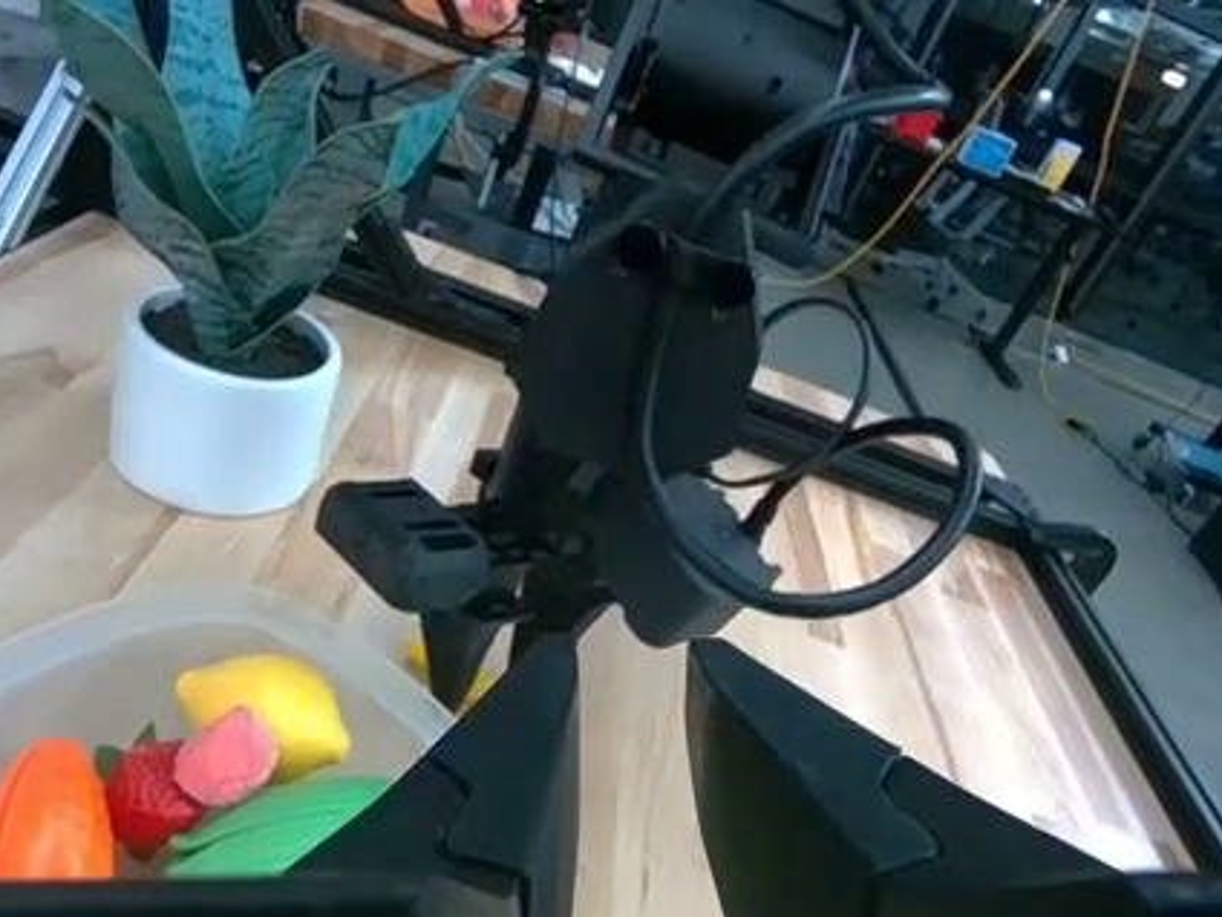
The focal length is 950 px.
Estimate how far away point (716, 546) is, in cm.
29.5
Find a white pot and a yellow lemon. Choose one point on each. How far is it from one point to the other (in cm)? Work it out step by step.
White pot: at (214, 433), depth ≈ 41.2 cm
Yellow lemon: at (278, 687), depth ≈ 31.3 cm
Offset in the image plane ≈ 11.0 cm
Depth offset = 41.2 - 31.3 = 9.9 cm
Straight-line distance = sqrt(offset in the image plane^2 + depth offset^2) = sqrt(11.0^2 + 9.9^2) = 14.8 cm
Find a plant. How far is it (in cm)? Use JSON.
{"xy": [246, 197], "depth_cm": 37.2}
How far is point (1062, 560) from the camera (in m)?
0.69
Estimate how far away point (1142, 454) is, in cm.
389.1
